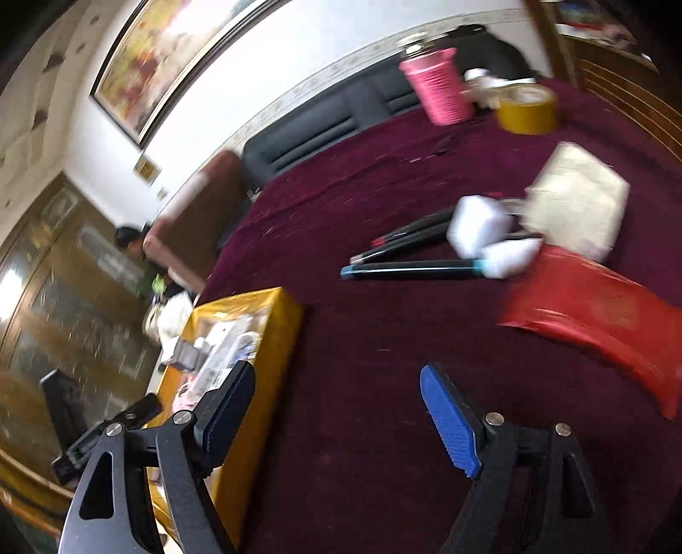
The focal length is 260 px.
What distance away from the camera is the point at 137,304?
251.6 cm

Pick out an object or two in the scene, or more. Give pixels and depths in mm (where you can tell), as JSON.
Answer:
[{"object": "yellow tape roll", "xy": [527, 109]}, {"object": "cream packet", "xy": [576, 205]}, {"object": "red packet", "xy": [597, 311]}, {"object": "gold box", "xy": [273, 323], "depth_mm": 268}, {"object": "pink ribbed cup", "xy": [440, 85], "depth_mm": 317}]

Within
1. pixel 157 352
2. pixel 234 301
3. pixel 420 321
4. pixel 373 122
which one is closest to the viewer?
pixel 420 321

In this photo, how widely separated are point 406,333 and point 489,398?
89 mm

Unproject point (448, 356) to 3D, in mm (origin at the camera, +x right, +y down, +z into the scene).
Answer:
(83, 48, 177)

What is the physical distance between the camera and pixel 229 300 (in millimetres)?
348

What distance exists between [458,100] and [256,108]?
1.65 metres

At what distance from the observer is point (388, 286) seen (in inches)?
9.86

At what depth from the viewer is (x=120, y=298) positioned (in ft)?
7.63

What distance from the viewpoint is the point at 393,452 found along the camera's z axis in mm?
156

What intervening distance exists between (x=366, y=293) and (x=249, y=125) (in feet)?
6.23

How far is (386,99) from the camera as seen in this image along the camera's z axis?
1092mm

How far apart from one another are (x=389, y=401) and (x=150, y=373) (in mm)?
3268

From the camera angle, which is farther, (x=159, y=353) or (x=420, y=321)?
(x=159, y=353)

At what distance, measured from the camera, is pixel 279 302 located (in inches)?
11.02

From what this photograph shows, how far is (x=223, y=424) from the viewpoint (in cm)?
7.6

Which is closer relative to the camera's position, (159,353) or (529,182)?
(529,182)

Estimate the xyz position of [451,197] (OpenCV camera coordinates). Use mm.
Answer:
(134, -113, 272)
